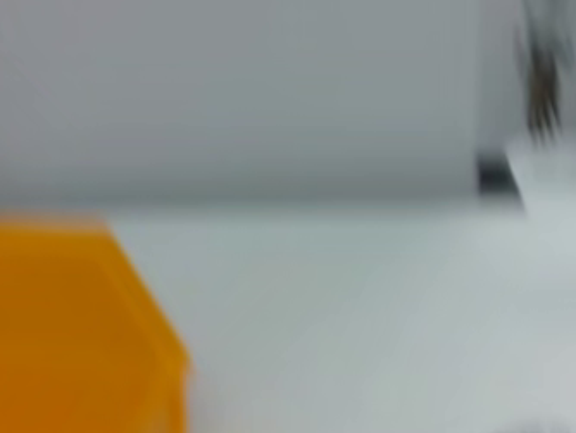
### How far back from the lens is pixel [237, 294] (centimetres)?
about 67.8 cm

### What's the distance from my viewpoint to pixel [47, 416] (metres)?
about 0.496 m

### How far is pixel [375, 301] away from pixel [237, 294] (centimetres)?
about 8.9 cm

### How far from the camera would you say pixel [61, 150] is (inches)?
about 32.4 in

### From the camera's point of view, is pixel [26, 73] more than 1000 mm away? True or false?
false

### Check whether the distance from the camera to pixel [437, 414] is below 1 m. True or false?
true

